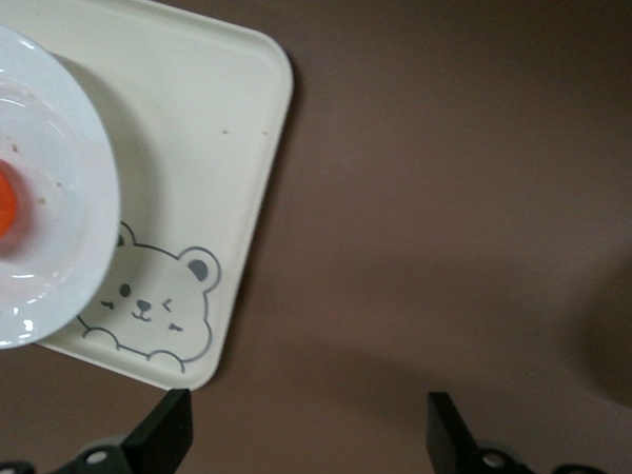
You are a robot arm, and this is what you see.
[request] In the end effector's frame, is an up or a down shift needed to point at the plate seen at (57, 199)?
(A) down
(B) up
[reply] B
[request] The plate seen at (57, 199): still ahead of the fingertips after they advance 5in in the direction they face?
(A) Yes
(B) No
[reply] A
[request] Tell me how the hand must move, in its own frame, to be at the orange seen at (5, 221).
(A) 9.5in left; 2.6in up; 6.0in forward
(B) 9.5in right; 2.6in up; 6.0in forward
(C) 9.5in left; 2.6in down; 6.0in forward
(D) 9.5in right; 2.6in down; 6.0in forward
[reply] A
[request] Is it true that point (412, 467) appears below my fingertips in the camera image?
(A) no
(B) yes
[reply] B
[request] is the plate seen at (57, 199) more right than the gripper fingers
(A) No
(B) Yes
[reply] A
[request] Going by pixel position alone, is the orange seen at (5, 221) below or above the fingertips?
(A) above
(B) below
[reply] A
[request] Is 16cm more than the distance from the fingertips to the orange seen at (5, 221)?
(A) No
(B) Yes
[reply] A
